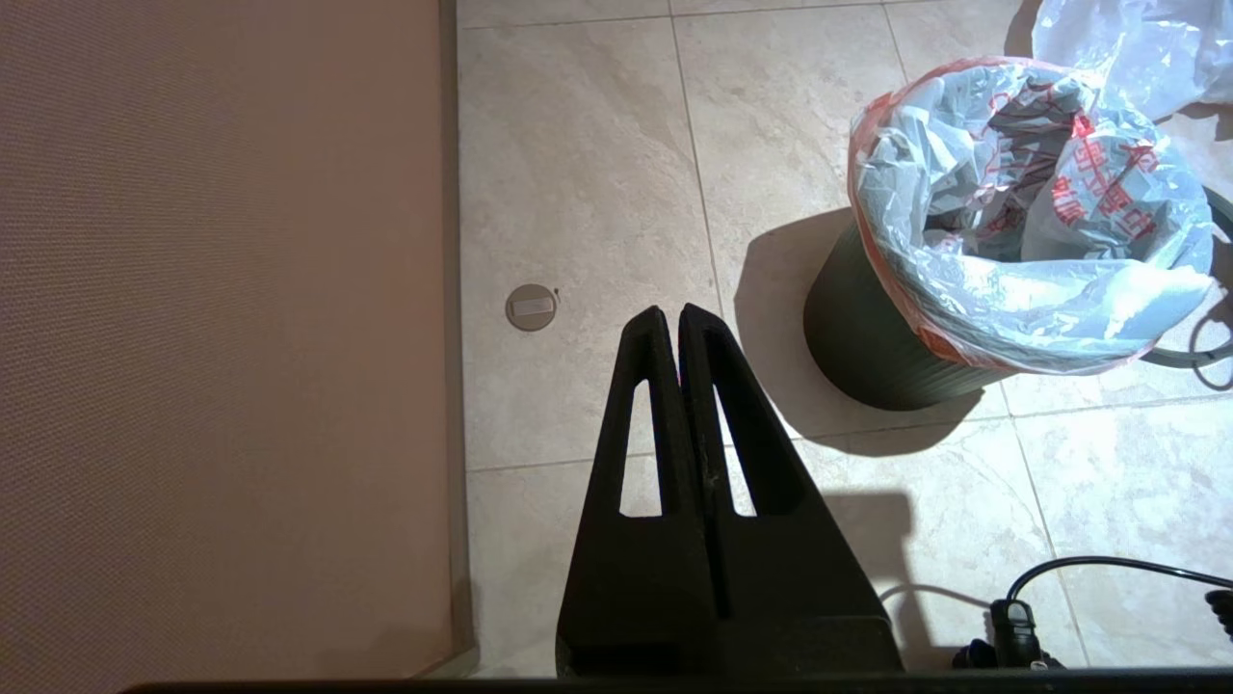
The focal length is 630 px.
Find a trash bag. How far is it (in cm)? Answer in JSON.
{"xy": [1025, 191], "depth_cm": 53.6}
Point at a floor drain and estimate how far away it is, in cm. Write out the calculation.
Pixel: (533, 302)
Opposite edges: (506, 307), (555, 307)
Size in the image = 555 - 506 = 49 px
Real size ≈ 5.7 cm
Depth = focal length × real size / size in the image = 630 × 5.7 / 49 = 73.3 cm
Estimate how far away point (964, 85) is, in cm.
49.3
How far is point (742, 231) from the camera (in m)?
0.781
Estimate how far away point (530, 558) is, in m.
0.630
